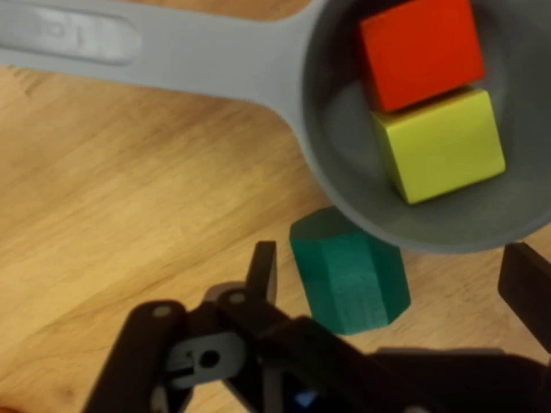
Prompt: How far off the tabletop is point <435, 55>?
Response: 37 millimetres

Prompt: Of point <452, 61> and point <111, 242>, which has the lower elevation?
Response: point <111, 242>

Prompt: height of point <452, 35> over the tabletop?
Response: 37 millimetres

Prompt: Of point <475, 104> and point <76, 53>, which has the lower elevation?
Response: point <475, 104>

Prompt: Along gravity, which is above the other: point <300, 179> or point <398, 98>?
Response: point <398, 98>

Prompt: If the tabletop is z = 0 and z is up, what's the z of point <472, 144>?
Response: 32 millimetres

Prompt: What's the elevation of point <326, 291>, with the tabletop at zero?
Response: 34 millimetres

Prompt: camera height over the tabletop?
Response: 167 millimetres

